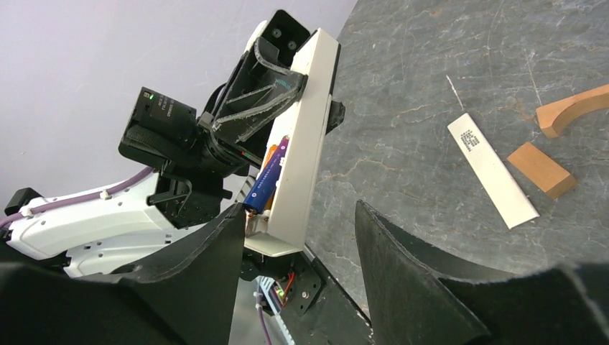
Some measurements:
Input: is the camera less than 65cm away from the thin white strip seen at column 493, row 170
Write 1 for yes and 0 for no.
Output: 1
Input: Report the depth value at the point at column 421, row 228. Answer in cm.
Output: 38.2
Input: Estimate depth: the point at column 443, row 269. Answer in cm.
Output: 7.0
